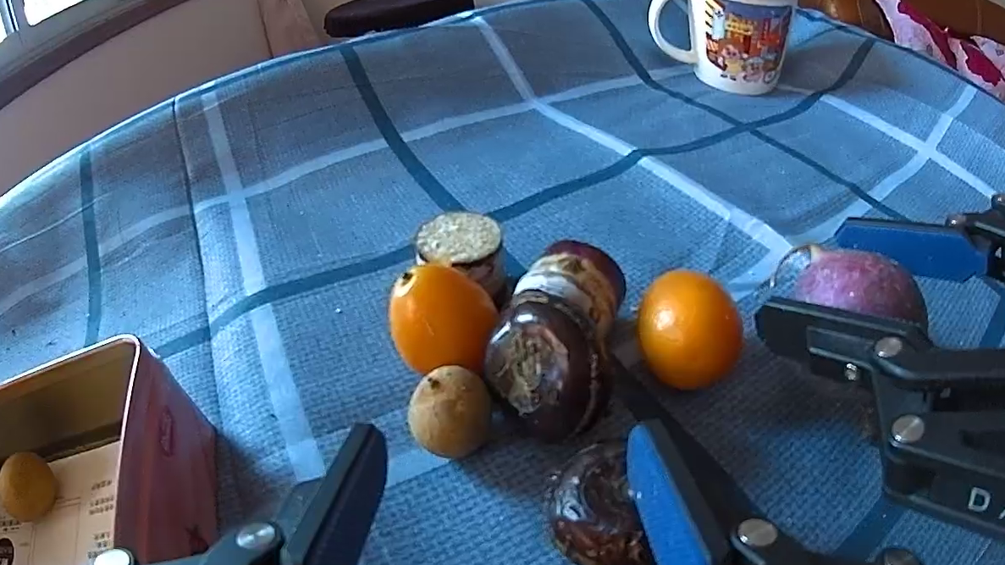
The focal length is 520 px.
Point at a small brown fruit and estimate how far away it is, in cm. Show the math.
Location: (451, 404)
Edges: (439, 455), (461, 366)
Size in the image = √((461 − 439)² + (455 − 366)²) = 92 px
True size ≈ 2.7 cm
Distance = focal length × true size ÷ size in the image = 520 × 2.7 ÷ 92 = 15.3 cm
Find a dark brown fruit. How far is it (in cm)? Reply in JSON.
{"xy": [593, 515], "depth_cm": 11.3}
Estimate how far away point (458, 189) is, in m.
0.269
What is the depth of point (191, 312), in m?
0.215
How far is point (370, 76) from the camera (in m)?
0.321
